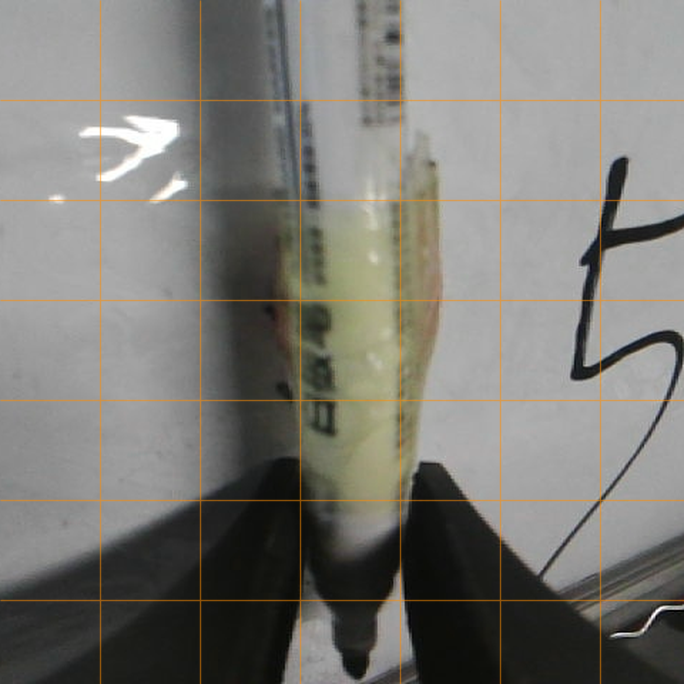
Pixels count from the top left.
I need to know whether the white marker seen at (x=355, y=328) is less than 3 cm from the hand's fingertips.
No
